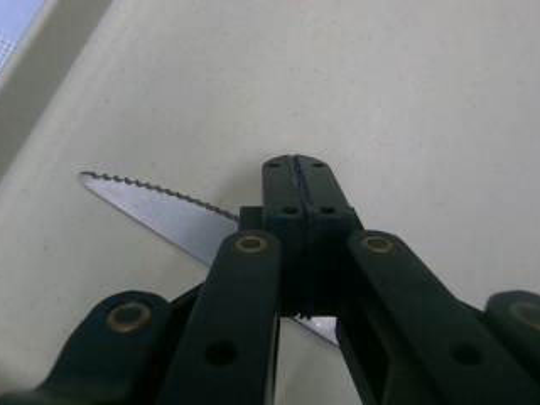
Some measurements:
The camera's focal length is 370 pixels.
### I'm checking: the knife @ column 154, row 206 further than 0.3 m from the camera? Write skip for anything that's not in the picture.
nope

